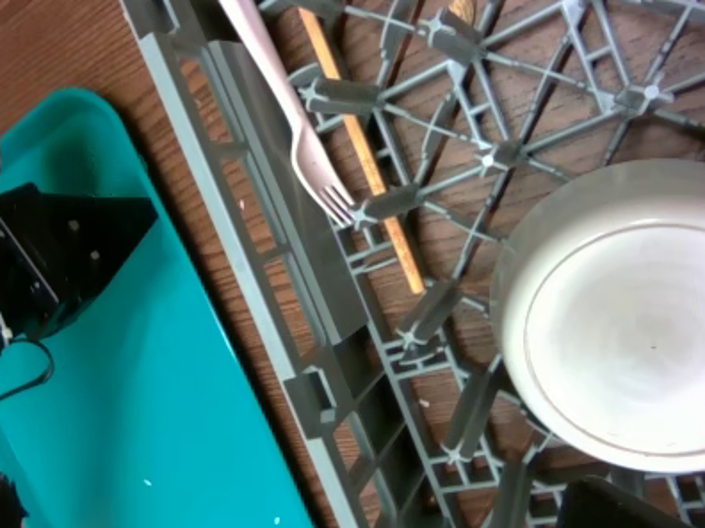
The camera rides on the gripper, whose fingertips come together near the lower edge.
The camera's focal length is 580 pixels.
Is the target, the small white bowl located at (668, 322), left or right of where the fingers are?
Right
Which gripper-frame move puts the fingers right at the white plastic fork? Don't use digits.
Right: zero inches, up: zero inches, forward: nine inches
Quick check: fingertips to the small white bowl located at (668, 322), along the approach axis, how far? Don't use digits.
Four inches
